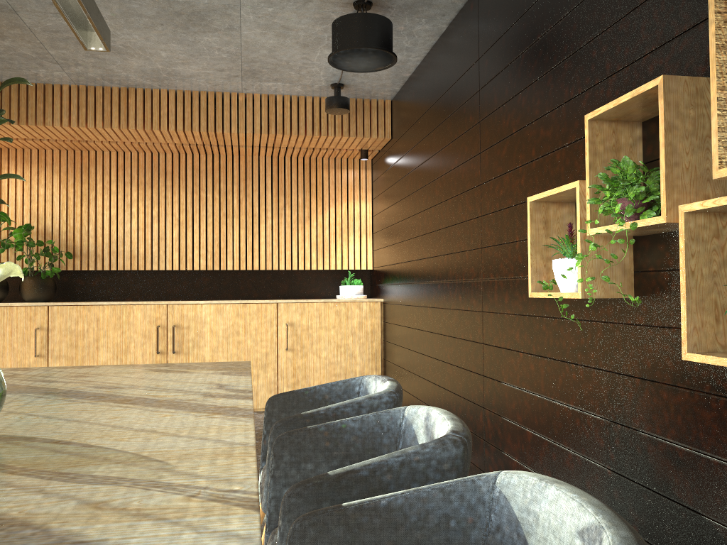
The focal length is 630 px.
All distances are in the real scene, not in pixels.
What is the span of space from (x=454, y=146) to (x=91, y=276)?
4.96 meters

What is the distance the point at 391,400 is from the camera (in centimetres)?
279

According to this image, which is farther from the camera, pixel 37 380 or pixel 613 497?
pixel 37 380

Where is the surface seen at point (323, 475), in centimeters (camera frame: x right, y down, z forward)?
(-11, 58, 180)

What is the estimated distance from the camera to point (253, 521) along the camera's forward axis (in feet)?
3.97

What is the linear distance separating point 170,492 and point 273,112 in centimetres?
585

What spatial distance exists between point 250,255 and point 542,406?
5.05m

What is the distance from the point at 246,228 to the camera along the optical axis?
315 inches

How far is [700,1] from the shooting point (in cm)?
225

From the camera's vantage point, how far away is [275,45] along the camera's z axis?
5427 millimetres

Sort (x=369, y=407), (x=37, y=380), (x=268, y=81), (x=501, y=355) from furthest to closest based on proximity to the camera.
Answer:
(x=268, y=81) > (x=501, y=355) > (x=37, y=380) > (x=369, y=407)

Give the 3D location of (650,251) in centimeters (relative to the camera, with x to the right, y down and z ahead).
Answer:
(115, -8, 253)

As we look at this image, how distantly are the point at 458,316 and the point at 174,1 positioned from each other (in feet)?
10.3

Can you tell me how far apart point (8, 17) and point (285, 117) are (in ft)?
8.98

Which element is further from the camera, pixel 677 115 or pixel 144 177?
pixel 144 177

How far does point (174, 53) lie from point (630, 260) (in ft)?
14.7

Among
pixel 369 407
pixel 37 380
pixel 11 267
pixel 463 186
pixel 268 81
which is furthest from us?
pixel 268 81

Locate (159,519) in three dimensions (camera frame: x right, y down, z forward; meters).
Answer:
(-0.40, 0.48, 1.23)

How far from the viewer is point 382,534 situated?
1513 mm

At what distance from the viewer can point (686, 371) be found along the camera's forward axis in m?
2.33

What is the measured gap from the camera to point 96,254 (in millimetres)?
7479

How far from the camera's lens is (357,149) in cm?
764
